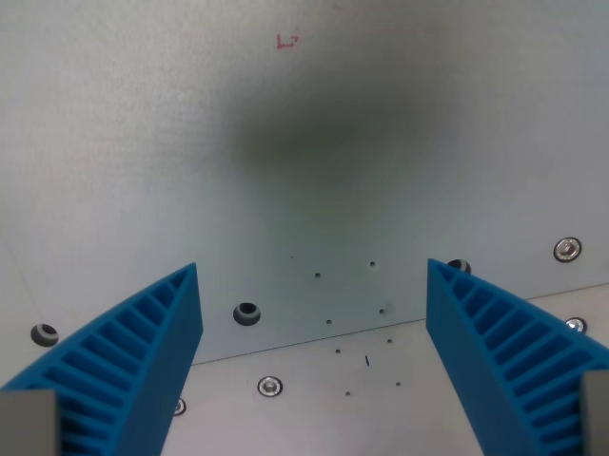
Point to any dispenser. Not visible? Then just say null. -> null
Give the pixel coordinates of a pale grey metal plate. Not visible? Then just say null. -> (143, 161)
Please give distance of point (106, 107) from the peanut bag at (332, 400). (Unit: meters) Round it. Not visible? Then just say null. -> null
